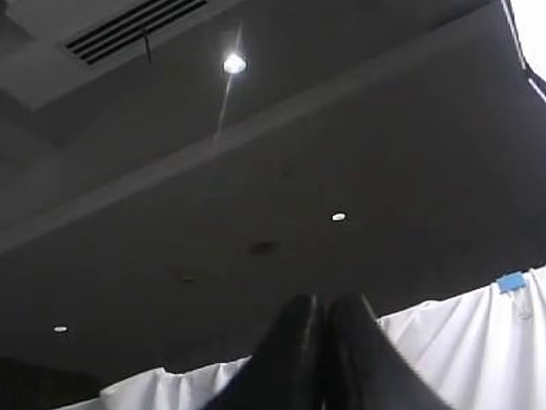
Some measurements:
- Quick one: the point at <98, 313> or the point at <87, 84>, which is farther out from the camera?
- The point at <98, 313>
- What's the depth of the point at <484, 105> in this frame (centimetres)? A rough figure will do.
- 335 centimeters
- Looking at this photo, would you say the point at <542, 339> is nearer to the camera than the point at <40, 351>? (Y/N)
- Y
